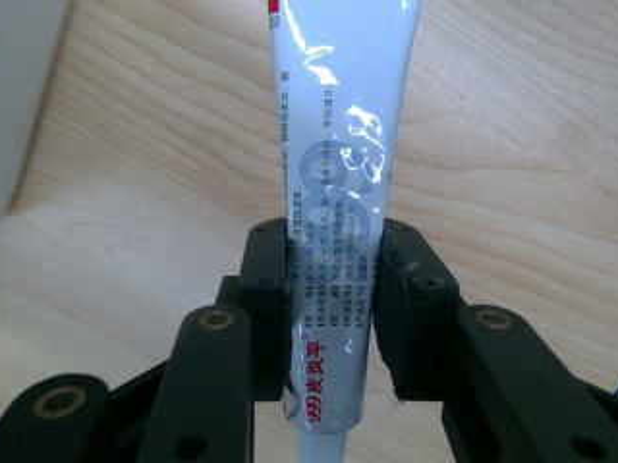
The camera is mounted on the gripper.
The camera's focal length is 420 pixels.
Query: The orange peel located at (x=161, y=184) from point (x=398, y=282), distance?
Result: No orange peel visible
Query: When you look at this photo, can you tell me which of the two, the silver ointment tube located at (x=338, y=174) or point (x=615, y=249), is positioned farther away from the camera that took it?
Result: Point (x=615, y=249)
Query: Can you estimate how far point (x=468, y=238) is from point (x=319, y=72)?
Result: 5.4 inches
